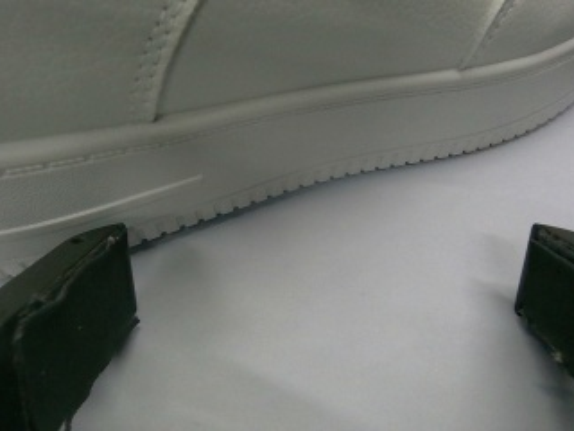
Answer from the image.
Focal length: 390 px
camera range to the surface at x=381, y=322 (millimetres) ... 96
the surface at x=526, y=167 depth (millimetres) ... 127
camera-to-surface at x=442, y=67 distance (millimetres) ... 97
nearer of the surface at x=92, y=273 and the surface at x=262, y=194 ... surface at x=92, y=273
the surface at x=436, y=155 range from camera (millimetres) ... 122
the surface at x=456, y=273 depth value (millimetres) ... 104
line length the surface at x=436, y=155 to the surface at x=442, y=67 (millimetres) ... 32
true distance the surface at x=381, y=322 to the surface at x=456, y=273 (millimetres) ... 26
